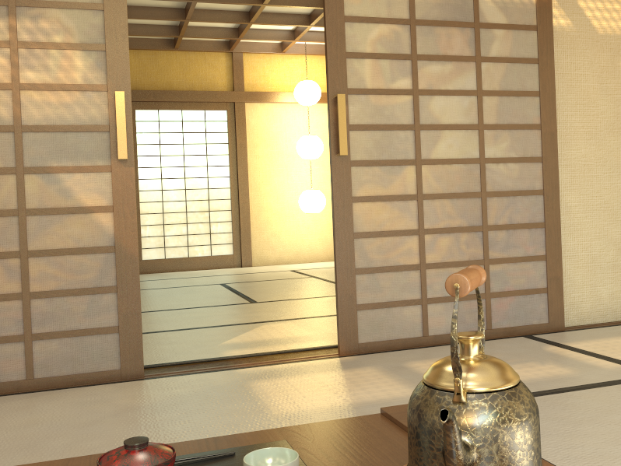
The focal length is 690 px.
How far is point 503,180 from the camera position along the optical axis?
3680 mm

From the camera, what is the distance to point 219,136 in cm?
928

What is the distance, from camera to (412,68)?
11.5 ft

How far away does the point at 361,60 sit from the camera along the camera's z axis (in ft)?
11.3

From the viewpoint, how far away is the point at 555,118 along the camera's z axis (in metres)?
3.75

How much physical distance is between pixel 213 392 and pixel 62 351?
75cm

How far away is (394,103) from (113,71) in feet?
4.48

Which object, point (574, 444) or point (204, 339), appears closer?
point (574, 444)

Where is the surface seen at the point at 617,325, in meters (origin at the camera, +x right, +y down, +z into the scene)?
(1.73, 0.52, 3.83)

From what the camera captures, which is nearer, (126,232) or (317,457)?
(317,457)

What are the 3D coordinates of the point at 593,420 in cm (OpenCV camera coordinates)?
(92, 61, 222)

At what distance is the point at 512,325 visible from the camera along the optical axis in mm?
3712

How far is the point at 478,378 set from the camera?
86cm

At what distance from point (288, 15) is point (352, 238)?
17.3 feet

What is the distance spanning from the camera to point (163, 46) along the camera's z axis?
898 centimetres

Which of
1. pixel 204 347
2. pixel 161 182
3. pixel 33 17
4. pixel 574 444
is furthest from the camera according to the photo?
pixel 161 182

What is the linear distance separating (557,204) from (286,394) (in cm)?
196

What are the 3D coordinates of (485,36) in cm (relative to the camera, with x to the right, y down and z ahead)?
(93, -105, 363)

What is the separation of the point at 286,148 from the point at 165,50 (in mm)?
2038

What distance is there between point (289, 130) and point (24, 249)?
6.75 m

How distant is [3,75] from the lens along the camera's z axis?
299cm

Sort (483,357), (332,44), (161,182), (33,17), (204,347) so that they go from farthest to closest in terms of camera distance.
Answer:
(161,182) → (204,347) → (332,44) → (33,17) → (483,357)
